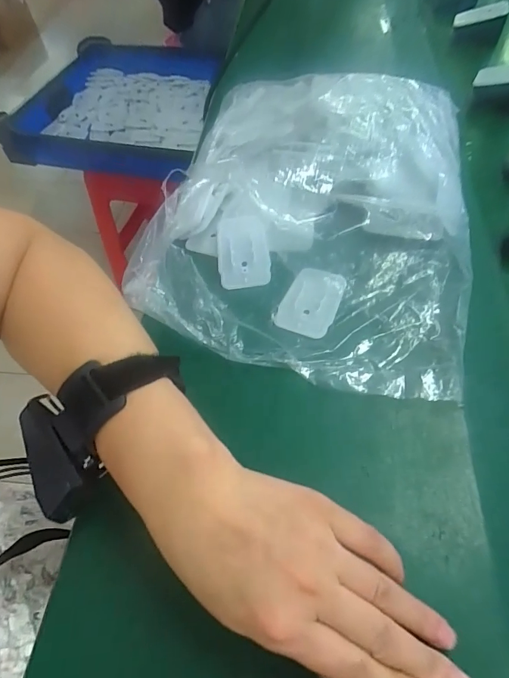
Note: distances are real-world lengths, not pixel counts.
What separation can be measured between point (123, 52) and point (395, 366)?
1.179m

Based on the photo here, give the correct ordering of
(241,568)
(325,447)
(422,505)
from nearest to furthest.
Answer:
(241,568), (422,505), (325,447)

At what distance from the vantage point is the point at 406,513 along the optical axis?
0.250 meters

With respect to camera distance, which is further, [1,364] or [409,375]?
[1,364]

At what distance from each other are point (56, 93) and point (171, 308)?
98.1 centimetres

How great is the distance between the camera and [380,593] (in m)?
0.195

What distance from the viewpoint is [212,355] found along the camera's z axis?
318mm

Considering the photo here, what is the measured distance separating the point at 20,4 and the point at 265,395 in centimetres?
249.3

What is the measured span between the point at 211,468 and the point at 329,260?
0.222 m

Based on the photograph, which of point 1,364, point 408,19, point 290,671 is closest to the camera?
point 290,671

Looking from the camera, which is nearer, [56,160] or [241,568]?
[241,568]

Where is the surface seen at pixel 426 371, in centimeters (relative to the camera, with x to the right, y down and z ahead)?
(11.9, 2.2, 28.6)

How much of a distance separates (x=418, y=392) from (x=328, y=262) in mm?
140

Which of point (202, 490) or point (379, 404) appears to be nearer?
point (202, 490)

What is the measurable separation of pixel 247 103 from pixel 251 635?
46.4cm

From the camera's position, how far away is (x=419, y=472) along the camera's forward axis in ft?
0.858

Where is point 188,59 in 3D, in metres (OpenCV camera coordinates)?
(-0.156, -0.660, 0.971)

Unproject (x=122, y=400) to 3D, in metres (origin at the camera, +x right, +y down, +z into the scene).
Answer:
(-0.070, 0.032, 0.219)

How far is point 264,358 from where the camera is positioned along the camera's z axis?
1.019 ft

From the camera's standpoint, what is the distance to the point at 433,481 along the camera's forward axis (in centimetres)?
25.7

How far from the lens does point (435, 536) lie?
240mm

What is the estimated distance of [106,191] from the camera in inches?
35.67

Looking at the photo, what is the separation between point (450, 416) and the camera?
0.899 ft
